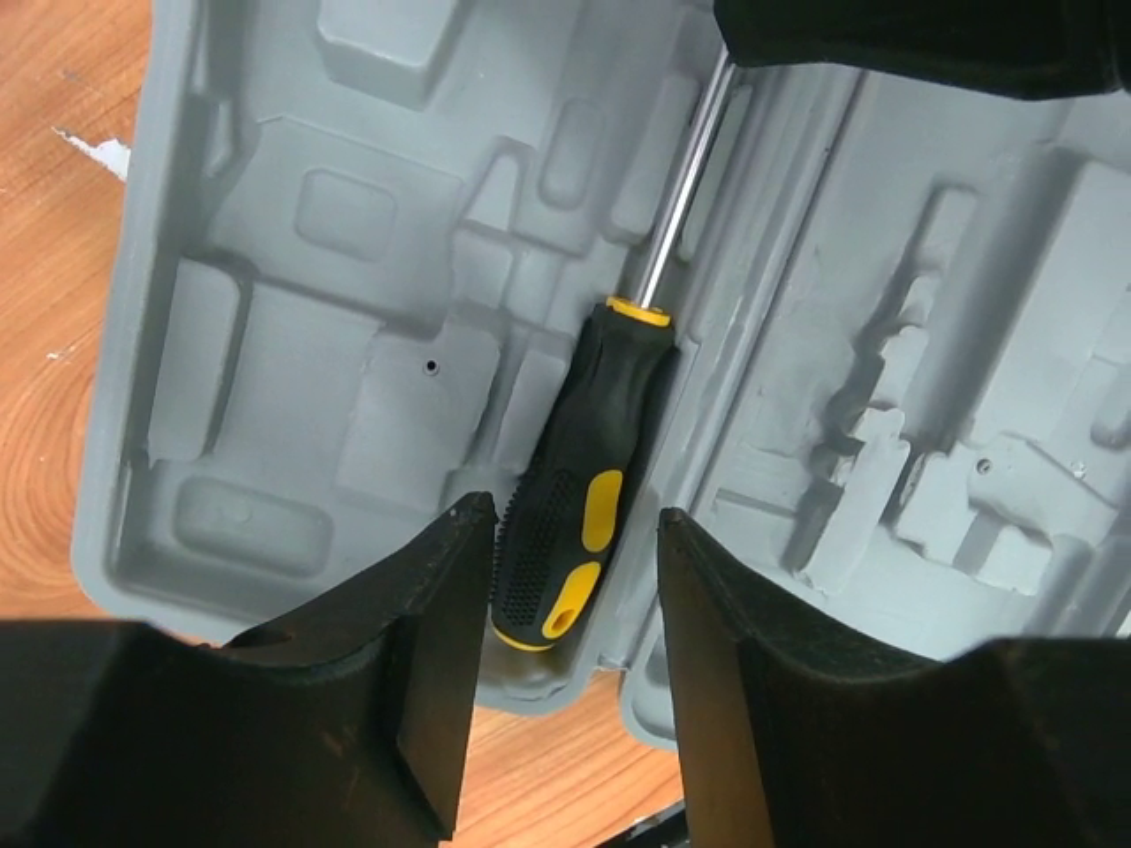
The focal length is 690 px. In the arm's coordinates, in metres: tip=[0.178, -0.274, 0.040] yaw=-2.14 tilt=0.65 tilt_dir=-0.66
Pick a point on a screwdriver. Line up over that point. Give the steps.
Screwdriver: at (562, 516)
Spot straight below the gripper: (572, 516)
Gap right in the picture: about -0.002 m
Gap up in the picture: about 0.001 m
Picture right, in the arm's axes = (cos(yaw), sin(yaw)) = (cos(-2.14), sin(-2.14)) = (-0.539, -0.842)
Picture up, in the arm's axes = (-sin(yaw), cos(yaw)) = (0.842, -0.539)
Move = gap right * picture right + gap up * picture up = -0.002 * (-0.539, -0.842) + 0.001 * (0.842, -0.539) = (0.002, 0.001) m
New position = tip + move = (0.178, -0.274) + (0.002, 0.001) = (0.180, -0.273) m
Distance to move = sqrt(0.002^2 + 0.001^2) = 0.002 m
Already lined up (within 0.02 m)? 0.002 < 0.02, so yes
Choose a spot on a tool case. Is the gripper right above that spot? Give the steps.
Tool case: at (391, 198)
Spot straight below the gripper: (572, 516)
Gap right in the picture: about -0.039 m
Gap up in the picture: about 0.066 m
Picture right, in the arm's axes = (cos(yaw), sin(yaw)) = (cos(-2.14), sin(-2.14)) = (-0.539, -0.842)
Picture up, in the arm's axes = (-sin(yaw), cos(yaw)) = (0.842, -0.539)
Move = gap right * picture right + gap up * picture up = -0.039 * (-0.539, -0.842) + 0.066 * (0.842, -0.539) = (0.077, -0.003) m
New position = tip + move = (0.178, -0.274) + (0.077, -0.003) = (0.255, -0.277) m
Distance to move = sqrt(0.077^2 + (-0.003)^2) = 0.077 m
Lined up (within 0.02 m)? 0.077 >= 0.02, so no
